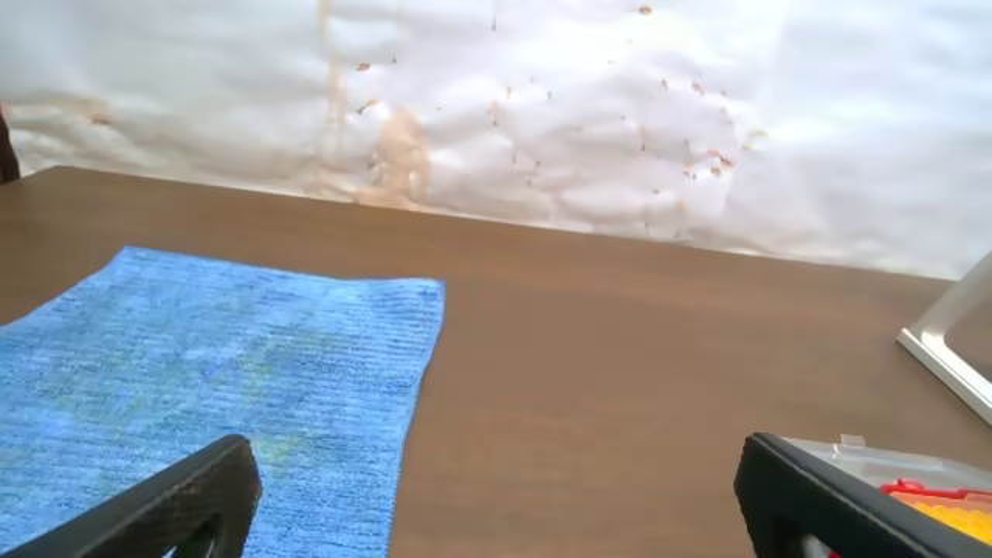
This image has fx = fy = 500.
Which way is the cloth at pixel x=203, y=372 from the gripper, left or right?
left

Question for the scene: gripper goes 8 cm ahead in its facing direction — is the cloth at pixel x=203, y=372 still beyond it? (Y/N)
Y

